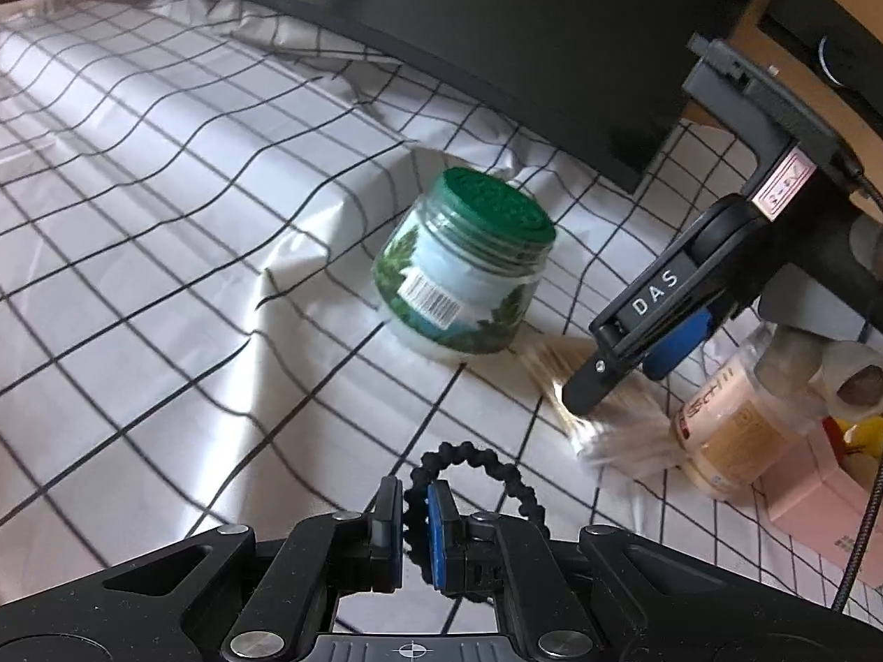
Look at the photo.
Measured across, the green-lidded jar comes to 7 centimetres.
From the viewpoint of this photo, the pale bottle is 27 centimetres away.
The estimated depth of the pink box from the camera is 29 centimetres.
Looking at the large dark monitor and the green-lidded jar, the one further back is the large dark monitor.
